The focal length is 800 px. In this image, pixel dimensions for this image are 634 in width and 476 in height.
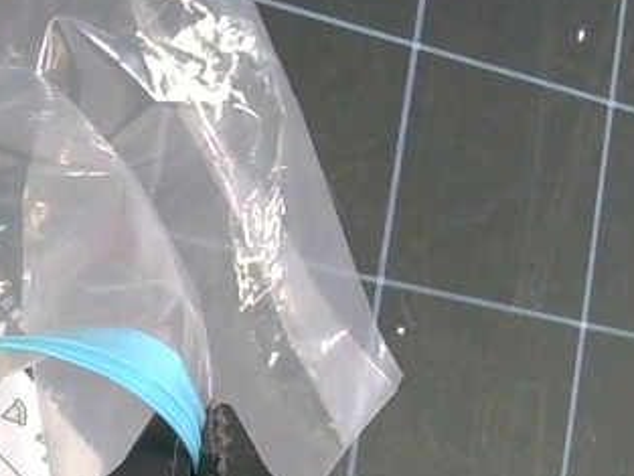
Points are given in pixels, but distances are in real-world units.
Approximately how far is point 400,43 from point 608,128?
0.112 metres

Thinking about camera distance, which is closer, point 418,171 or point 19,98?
point 19,98

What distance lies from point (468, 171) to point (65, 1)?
0.617 ft

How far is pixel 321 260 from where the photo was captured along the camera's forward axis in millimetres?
339

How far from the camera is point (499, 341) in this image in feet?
1.200

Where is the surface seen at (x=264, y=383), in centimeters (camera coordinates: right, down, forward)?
(-2.1, 5.9, 32.0)

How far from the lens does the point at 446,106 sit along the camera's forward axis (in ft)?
1.227

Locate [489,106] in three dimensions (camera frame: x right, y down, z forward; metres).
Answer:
(0.077, -0.059, 0.382)

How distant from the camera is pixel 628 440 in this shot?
15.08 inches

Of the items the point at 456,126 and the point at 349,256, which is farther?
the point at 456,126

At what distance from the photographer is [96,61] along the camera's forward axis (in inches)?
12.55

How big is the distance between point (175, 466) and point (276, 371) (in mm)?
221

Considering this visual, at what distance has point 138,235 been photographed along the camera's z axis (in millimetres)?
311

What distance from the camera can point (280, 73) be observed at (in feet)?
1.132

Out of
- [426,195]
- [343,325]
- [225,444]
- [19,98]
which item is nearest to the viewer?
[225,444]

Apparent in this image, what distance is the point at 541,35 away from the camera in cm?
39.8

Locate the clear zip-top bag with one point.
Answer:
(65, 104)
